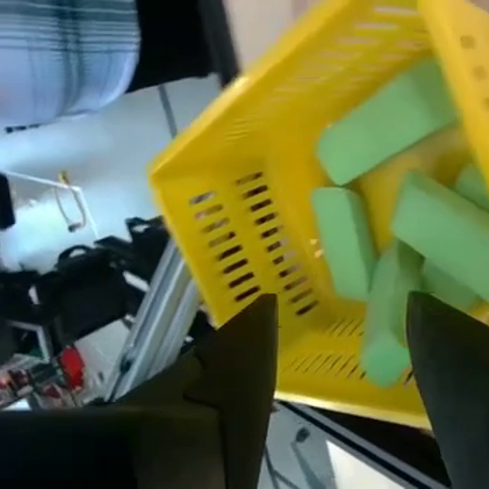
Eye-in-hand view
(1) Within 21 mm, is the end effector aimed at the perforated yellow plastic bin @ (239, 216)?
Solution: no
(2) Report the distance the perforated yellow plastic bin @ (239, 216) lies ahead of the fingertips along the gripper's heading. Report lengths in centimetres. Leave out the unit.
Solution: 10.6
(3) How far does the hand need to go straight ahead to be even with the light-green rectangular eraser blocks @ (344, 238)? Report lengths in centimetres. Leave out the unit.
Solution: 7.9
